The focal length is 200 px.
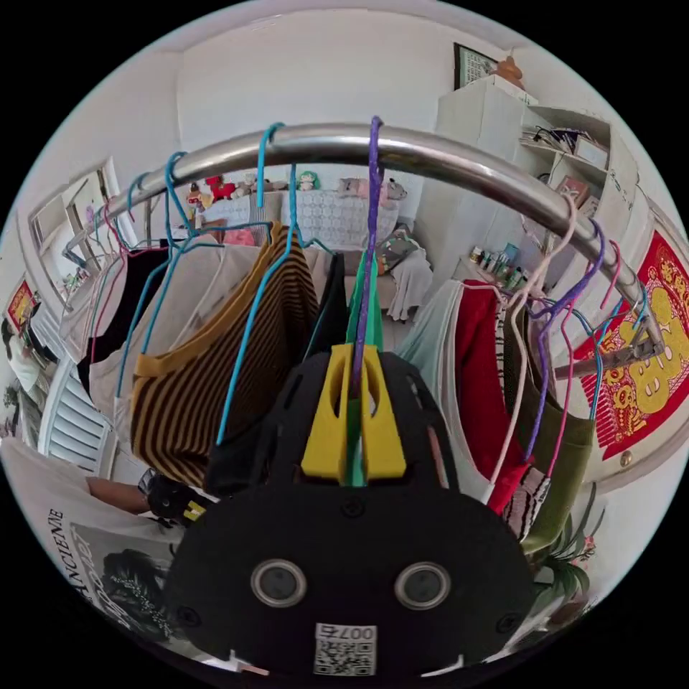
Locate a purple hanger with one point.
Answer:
(372,214)

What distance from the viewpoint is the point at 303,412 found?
0.255ft

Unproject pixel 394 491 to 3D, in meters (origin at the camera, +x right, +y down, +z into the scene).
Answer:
(0.014, 0.039, 0.048)

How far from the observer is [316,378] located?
0.093 meters

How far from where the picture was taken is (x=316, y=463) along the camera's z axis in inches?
2.41

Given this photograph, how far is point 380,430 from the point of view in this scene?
70 millimetres

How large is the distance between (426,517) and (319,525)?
0.028 m

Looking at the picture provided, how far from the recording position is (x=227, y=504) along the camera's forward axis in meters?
0.042

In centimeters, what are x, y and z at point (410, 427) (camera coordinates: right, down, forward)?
(2.4, 2.8, 7.0)

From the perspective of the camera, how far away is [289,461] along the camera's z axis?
0.201 feet

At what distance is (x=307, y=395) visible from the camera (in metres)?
0.085

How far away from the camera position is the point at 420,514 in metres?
0.041

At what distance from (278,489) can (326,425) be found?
3.0 centimetres

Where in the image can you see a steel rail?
(446, 161)
